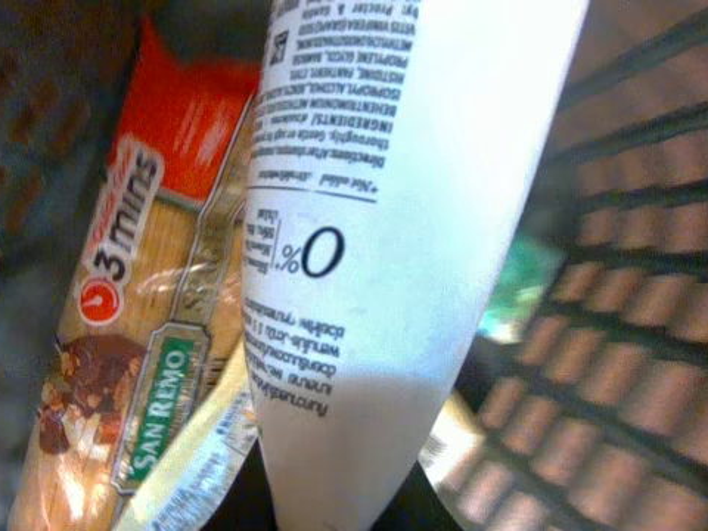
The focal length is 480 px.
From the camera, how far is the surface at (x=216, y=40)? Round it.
I'd estimate 8 inches.

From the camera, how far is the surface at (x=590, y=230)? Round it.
I'd estimate 9 inches.

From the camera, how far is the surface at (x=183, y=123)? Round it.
I'd estimate 8 inches.

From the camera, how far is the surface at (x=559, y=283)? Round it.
I'd estimate 9 inches.

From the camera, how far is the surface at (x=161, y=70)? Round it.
I'd estimate 8 inches.

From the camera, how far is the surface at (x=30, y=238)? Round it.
I'd estimate 9 inches.

